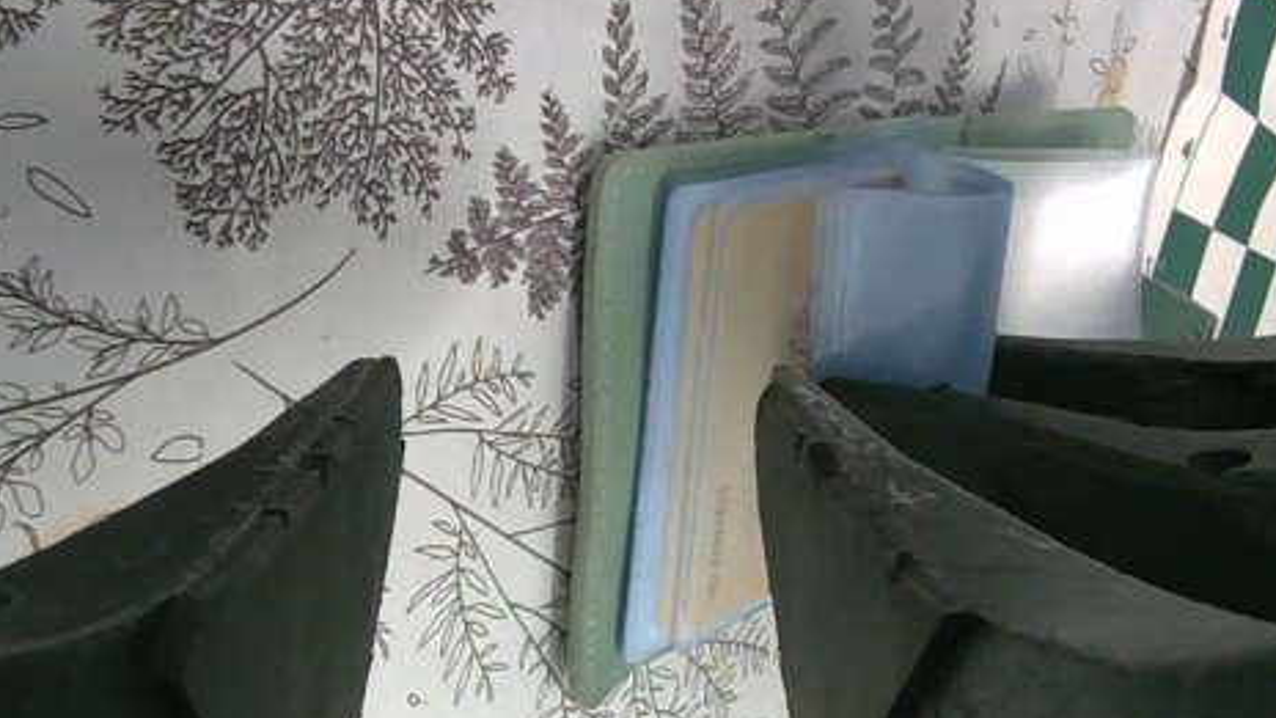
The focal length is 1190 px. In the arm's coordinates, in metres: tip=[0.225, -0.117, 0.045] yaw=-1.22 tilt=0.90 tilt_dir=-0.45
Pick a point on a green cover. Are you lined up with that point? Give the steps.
Green cover: at (644, 171)
Where the gripper would land if lowered vertically: (407, 310)
Offset right in the picture ~ 0.046 m
Offset up in the picture ~ 0.014 m
Picture right, in the arm's axes = (cos(yaw), sin(yaw)) = (cos(-1.22), sin(-1.22)) = (0.344, -0.939)
Picture up, in the arm's axes = (-sin(yaw), cos(yaw)) = (0.939, 0.344)
Move = offset right * picture right + offset up * picture up = 0.046 * (0.344, -0.939) + 0.014 * (0.939, 0.344) = (0.029, -0.038) m
New position = tip + move = (0.225, -0.117) + (0.029, -0.038) = (0.254, -0.155) m
Distance to move = sqrt(0.029**2 + (-0.038)**2) = 0.048 m
Lined up (within 0.02 m)? 0.048 >= 0.02, so no
